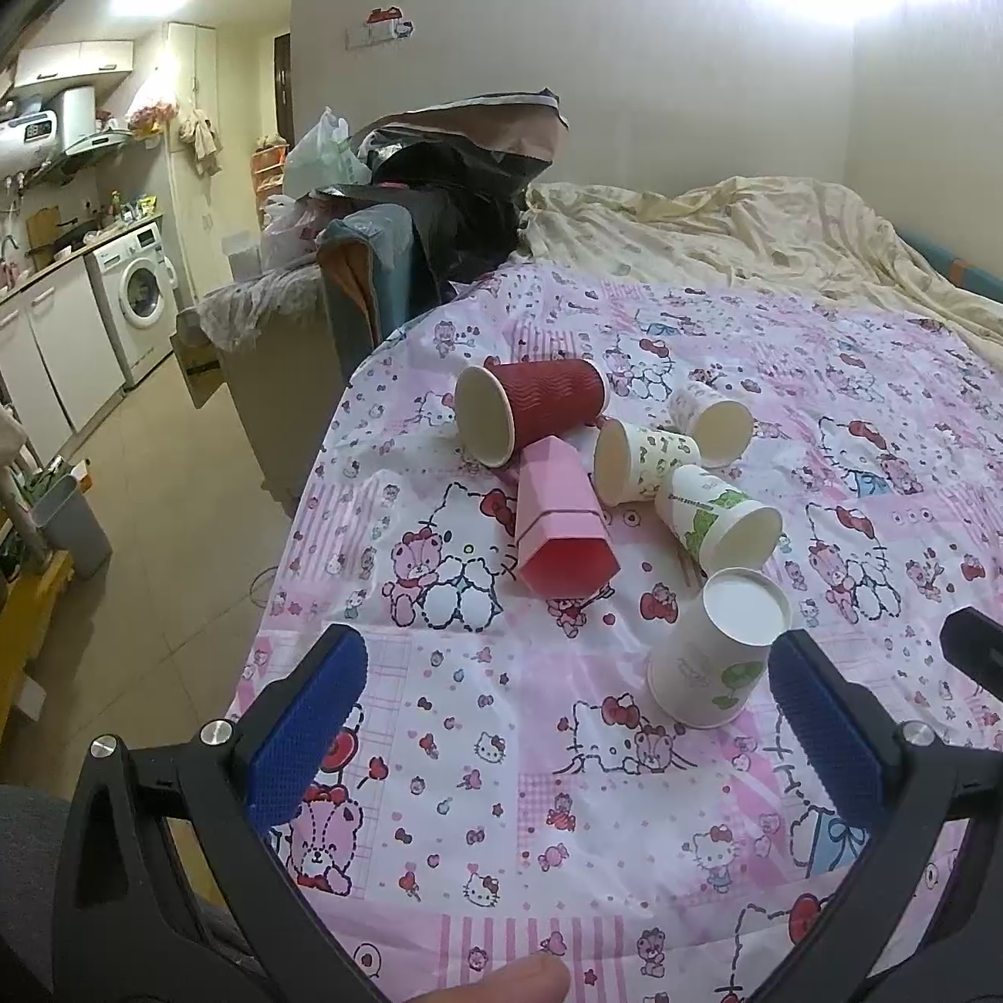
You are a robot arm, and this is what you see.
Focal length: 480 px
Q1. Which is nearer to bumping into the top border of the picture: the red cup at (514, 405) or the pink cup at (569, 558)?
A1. The red cup.

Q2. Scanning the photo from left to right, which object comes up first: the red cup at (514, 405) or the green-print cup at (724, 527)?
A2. The red cup.

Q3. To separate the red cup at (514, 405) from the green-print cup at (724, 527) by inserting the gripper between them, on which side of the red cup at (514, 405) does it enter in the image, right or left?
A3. Right.

